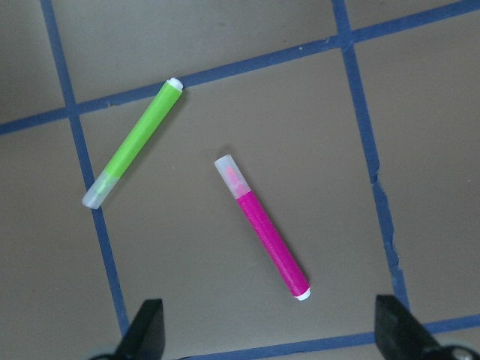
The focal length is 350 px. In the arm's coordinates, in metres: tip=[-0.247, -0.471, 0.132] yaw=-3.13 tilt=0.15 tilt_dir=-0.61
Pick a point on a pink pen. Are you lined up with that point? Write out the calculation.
Pink pen: at (295, 280)
Spot straight below the gripper: (275, 247)
Error right in the picture ~ 0.016 m
Error up in the picture ~ -0.026 m
Picture right, in the arm's axes = (cos(yaw), sin(yaw)) = (cos(-3.13), sin(-3.13)) = (-1.000, -0.012)
Picture up, in the arm's axes = (-sin(yaw), cos(yaw)) = (0.012, -1.000)
Move = error right * picture right + error up * picture up = 0.016 * (-1.000, -0.012) + (-0.026) * (0.012, -1.000) = (-0.016, 0.026) m
Goal = tip + move = (-0.247, -0.471) + (-0.016, 0.026) = (-0.263, -0.445) m
Length of the move = sqrt((-0.016)**2 + 0.026**2) = 0.031 m
Lined up (within 0.02 m)? 0.031 >= 0.02, so no
